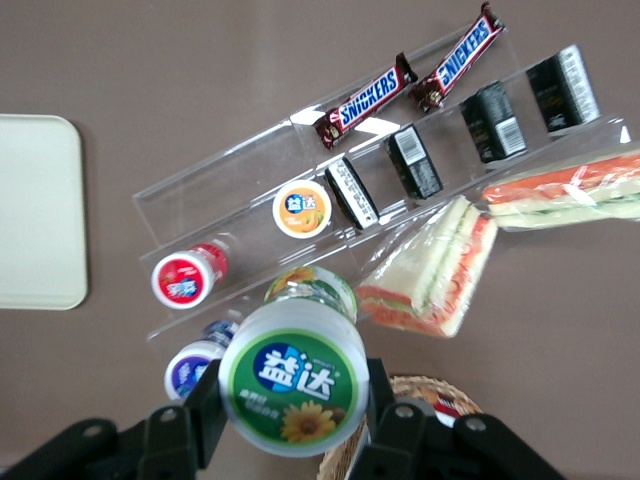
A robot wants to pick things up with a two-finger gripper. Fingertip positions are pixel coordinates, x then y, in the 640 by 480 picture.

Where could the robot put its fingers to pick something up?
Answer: [[173, 243], [210, 306]]

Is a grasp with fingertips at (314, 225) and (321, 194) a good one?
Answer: No

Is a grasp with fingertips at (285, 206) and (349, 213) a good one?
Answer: No

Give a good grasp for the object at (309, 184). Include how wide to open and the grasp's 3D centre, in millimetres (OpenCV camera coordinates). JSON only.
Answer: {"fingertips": [[291, 173], [317, 243]], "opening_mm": 76, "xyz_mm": [-20, -32, 391]}

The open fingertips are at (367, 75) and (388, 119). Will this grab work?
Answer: Yes

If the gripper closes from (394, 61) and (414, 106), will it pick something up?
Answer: No

